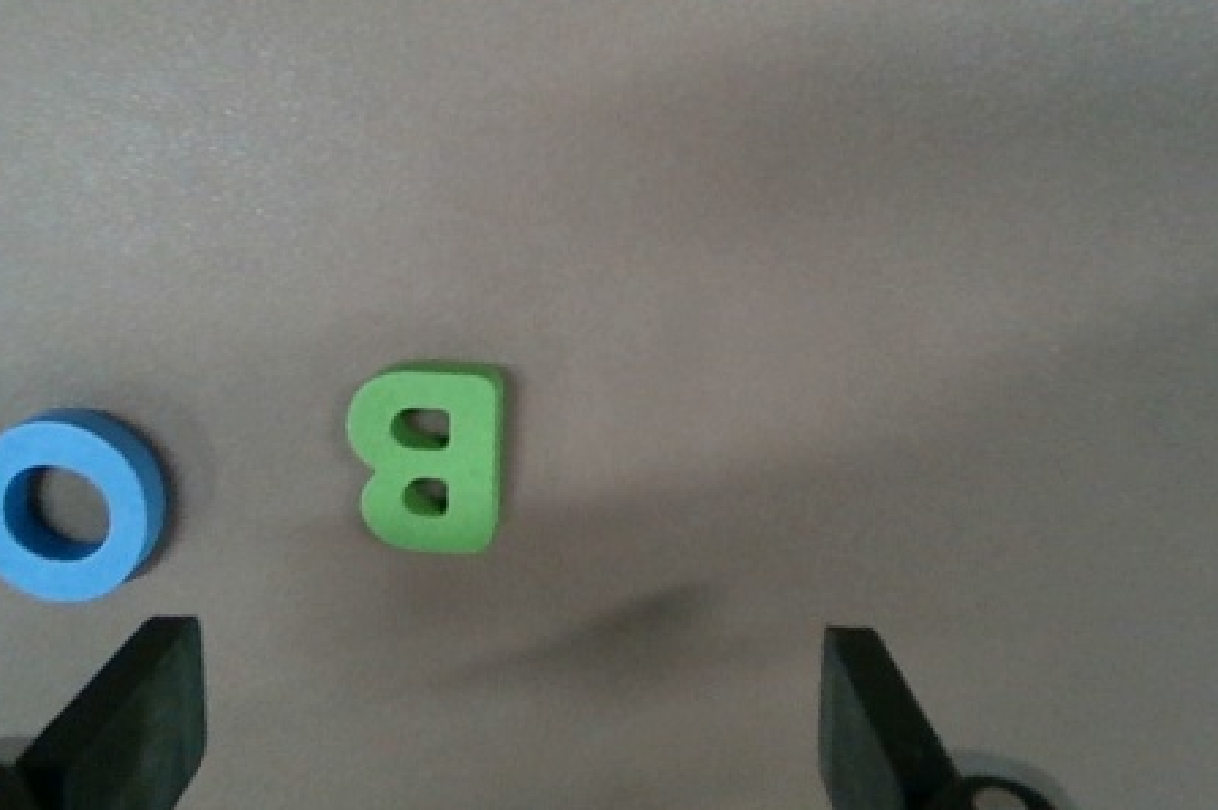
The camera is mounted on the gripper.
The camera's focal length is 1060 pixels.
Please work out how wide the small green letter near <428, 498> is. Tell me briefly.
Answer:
In reality, the small green letter near <428, 498> is 2.3 centimetres wide.
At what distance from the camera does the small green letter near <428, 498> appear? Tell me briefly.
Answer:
The distance between the lens and the small green letter near <428, 498> is 17.9 centimetres.
